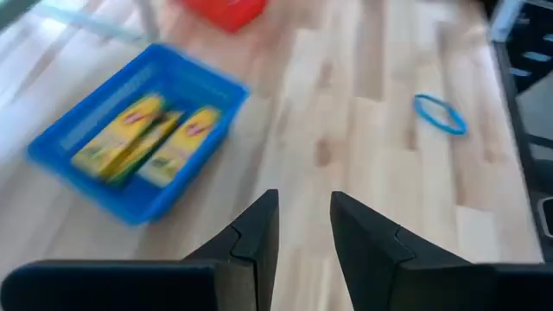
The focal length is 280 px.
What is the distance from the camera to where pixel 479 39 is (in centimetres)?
45.6

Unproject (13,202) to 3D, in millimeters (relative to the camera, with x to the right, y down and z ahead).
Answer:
(-236, 40, 246)

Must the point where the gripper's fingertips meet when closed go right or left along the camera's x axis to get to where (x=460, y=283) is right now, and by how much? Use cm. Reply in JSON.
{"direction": "right", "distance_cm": 1.7}

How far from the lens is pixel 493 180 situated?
32.9cm

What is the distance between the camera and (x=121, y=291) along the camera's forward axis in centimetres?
3.6

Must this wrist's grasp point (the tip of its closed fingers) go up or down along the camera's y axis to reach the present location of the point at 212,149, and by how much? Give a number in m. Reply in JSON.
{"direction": "up", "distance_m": 0.027}

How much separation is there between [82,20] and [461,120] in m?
0.509

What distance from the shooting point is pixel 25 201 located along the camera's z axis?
24.8cm

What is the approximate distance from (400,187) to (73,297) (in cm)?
31.6

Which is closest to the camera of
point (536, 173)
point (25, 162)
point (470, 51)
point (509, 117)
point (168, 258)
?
point (168, 258)

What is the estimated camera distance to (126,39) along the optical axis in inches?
13.84

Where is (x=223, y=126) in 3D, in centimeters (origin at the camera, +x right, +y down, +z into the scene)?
(-5.0, -2.8, 25.7)

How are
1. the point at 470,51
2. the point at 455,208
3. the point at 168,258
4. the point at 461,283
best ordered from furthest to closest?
the point at 470,51, the point at 455,208, the point at 168,258, the point at 461,283

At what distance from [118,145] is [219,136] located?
89mm

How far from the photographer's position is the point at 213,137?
0.250m

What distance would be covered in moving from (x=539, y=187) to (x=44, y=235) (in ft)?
1.713

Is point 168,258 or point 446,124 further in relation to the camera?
point 446,124

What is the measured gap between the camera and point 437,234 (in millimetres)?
288

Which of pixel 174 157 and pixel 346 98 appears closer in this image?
pixel 174 157

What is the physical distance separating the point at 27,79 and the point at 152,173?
19.5 cm

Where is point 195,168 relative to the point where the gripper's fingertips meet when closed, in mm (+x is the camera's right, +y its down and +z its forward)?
(-87, -9, 151)

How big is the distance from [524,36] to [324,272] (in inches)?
24.82

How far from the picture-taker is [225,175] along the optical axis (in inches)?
11.24

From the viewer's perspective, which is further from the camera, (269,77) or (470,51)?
(470,51)

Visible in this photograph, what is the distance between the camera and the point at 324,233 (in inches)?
10.73

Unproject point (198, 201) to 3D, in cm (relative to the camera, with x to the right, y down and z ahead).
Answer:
(-7.7, 4.3, 26.9)

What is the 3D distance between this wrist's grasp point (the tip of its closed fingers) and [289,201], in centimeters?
17.5
